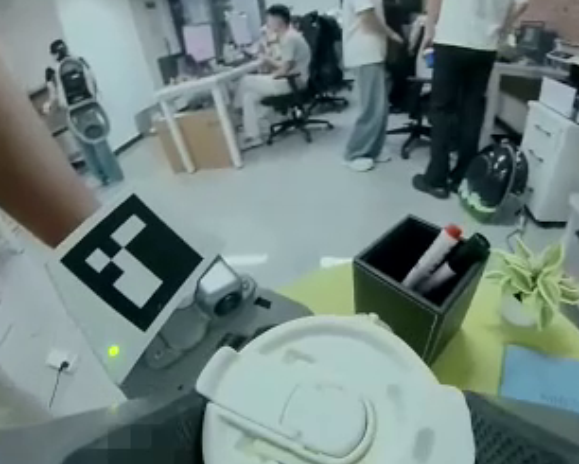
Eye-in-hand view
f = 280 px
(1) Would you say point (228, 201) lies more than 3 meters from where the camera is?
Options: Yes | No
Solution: No
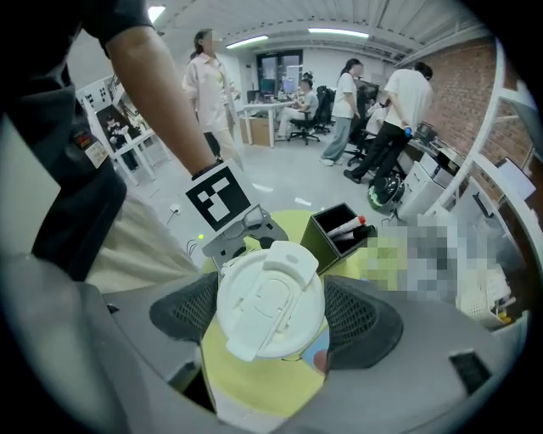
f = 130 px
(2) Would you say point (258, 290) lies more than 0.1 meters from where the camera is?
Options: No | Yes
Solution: No
